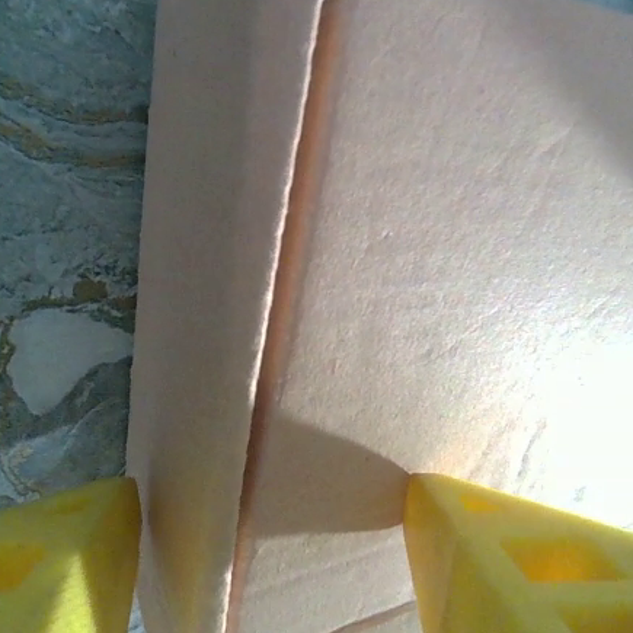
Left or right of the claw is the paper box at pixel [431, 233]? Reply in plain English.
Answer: Aligning the TCP with the paper box at pixel [431, 233] requires a shift to the right.
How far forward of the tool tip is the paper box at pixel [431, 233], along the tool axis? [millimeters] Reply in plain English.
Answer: The approach depth from the fingertips to the paper box at pixel [431, 233] is about 5 millimeters.
